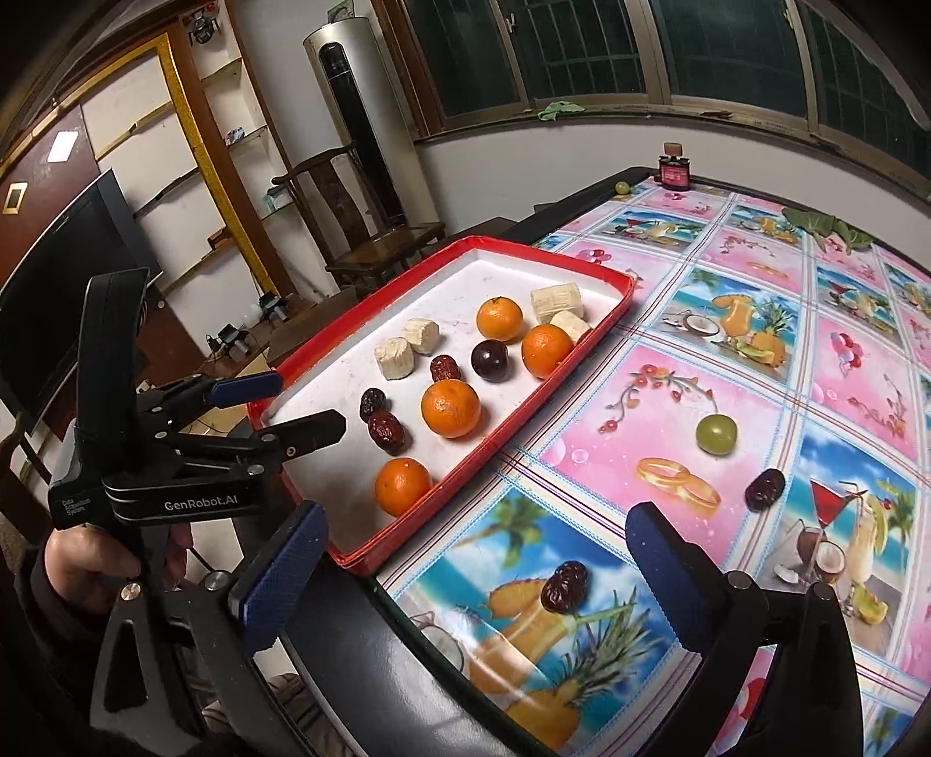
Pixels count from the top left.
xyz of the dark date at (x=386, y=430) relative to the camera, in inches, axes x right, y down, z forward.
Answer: -2.3, 0.7, 8.9
